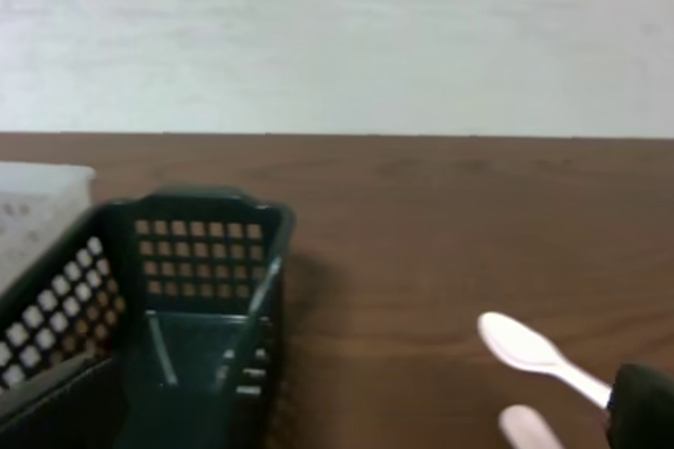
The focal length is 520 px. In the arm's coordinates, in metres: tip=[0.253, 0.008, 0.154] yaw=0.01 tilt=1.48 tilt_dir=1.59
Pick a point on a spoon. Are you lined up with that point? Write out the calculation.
Spoon: at (527, 352)
Where the gripper would land, going straight down: below the image
Error right in the image: about 0.090 m
Error up in the image: about 0.167 m
Image right, in the arm's axes = (cos(yaw), sin(yaw)) = (cos(0.01), sin(0.01)) = (1.000, 0.010)
Image up, in the arm's axes = (-sin(yaw), cos(yaw)) = (-0.010, 1.000)
Move = error right * image right + error up * image up = 0.090 * (1.000, 0.010) + 0.167 * (-0.010, 1.000) = (0.088, 0.168) m
Target = tip + move = (0.253, 0.008) + (0.088, 0.168) = (0.341, 0.176) m
Distance to move = sqrt(0.088^2 + 0.168^2) = 0.190 m
Lined up (within 0.02 m)? 0.190 >= 0.02, so no
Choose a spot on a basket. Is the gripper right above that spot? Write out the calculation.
Basket: at (200, 267)
Where the gripper would land, going straight down: below the image
Error right in the image: about -0.115 m
Error up in the image: about 0.206 m
Image right, in the arm's axes = (cos(yaw), sin(yaw)) = (cos(0.01), sin(0.01)) = (1.000, 0.010)
Image up, in the arm's axes = (-sin(yaw), cos(yaw)) = (-0.010, 1.000)
Move = error right * image right + error up * image up = -0.115 * (1.000, 0.010) + 0.206 * (-0.010, 1.000) = (-0.117, 0.205) m
Target = tip + move = (0.253, 0.008) + (-0.117, 0.205) = (0.136, 0.213) m
Distance to move = sqrt((-0.117)^2 + 0.205^2) = 0.236 m
Lined up (within 0.02 m)? 0.236 >= 0.02, so no
